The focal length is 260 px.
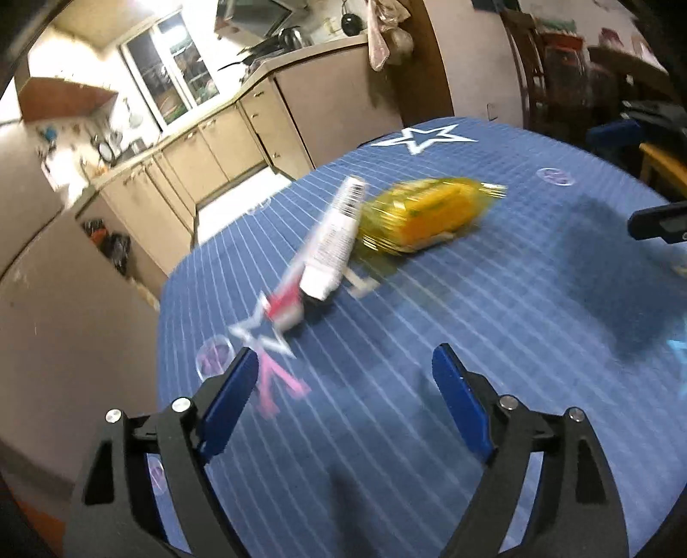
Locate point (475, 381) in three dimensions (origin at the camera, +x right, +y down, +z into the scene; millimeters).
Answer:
(46, 35, 81)

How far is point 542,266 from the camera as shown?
154 mm

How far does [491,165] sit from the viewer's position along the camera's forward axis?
0.259m

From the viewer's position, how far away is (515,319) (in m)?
0.139

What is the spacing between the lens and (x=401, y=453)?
4.48 inches

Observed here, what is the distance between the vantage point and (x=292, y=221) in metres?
0.300

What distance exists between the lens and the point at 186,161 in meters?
1.933

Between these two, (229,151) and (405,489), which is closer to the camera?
(405,489)

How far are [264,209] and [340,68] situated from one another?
945mm

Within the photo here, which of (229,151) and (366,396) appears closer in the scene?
(366,396)

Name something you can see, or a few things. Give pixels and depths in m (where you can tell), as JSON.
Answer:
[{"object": "white tube", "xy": [332, 240], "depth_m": 0.158}, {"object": "desk", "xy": [493, 300], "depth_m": 0.154}, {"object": "yellow packet", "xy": [423, 214], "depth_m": 0.176}, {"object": "cloth", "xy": [380, 31]}]

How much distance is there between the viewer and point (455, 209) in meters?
0.179

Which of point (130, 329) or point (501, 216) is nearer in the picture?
point (501, 216)

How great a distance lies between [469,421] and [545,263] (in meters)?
0.149

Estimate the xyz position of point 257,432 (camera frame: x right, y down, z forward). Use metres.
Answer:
(-0.057, 0.097, 0.143)

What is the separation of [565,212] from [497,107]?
1.280 meters

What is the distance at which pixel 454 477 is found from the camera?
0.095 metres

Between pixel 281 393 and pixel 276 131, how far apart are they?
1.371m
